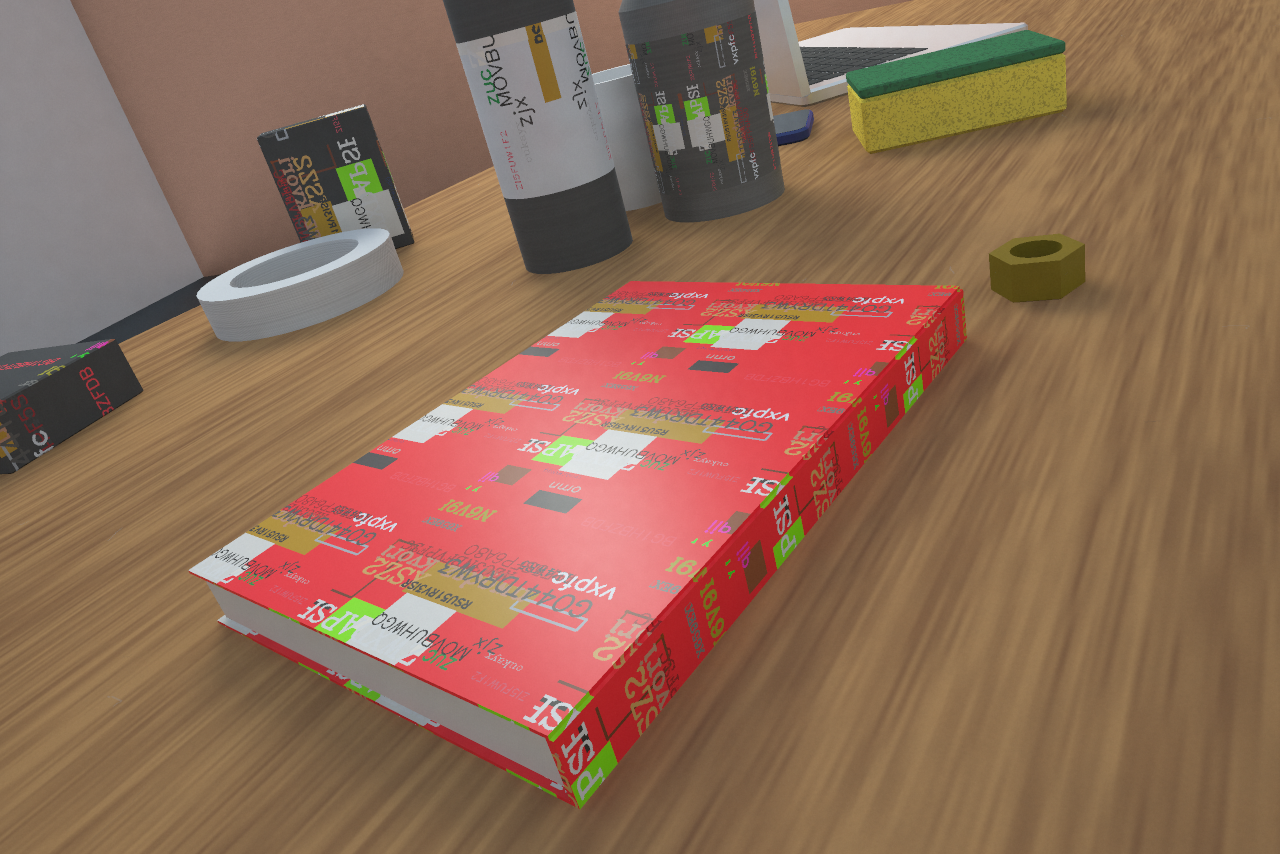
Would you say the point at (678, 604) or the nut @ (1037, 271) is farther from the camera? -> the nut @ (1037, 271)
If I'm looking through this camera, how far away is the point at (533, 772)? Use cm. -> 16.9 centimetres
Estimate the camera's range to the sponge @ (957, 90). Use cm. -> 50.0 centimetres
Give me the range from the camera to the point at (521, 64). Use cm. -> 41.4 centimetres
